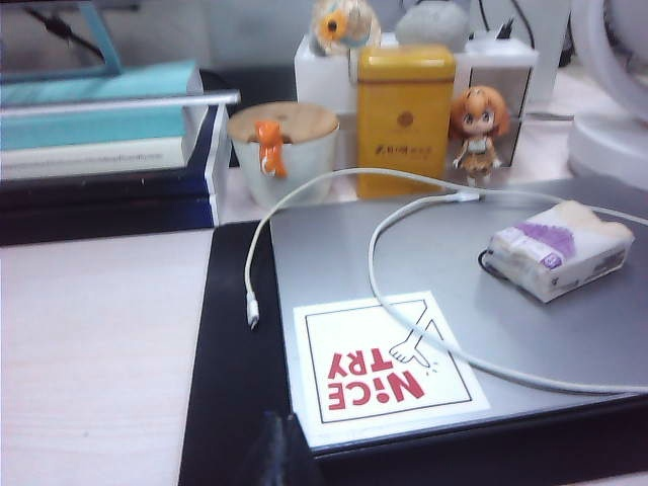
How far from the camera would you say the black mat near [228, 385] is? 270 mm
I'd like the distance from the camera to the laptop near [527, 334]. 268 mm
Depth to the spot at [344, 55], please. 444 mm
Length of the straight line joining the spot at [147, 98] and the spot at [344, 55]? 187 mm
